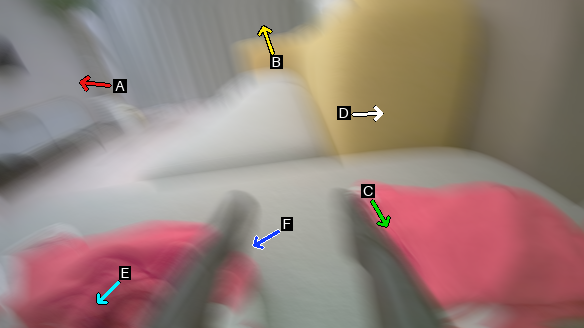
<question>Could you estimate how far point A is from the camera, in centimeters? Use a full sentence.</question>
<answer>The estimated depth of point A from the camera is 266.4 centimetres.</answer>
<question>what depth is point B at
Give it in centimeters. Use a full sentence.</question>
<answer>Point B appears at a camera distance of 319.8 centimetres.</answer>
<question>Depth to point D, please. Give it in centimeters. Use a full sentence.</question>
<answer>In camera coordinates, point D has a depth of 51.5 centimetres.</answer>
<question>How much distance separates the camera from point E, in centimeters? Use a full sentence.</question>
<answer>Point E has a depth from the camera of 18.3 centimetres.</answer>
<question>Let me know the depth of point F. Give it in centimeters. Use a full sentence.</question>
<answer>The distance between the lens and point F is 27.5 centimetres.</answer>
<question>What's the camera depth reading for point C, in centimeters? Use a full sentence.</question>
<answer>From where the picture was taken, point C is about 23.2 centimetres away.</answer>
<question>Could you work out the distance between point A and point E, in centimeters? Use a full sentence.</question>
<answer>In the real scene, point A and point E are separated by 373.1 centimetres, point to point.</answer>
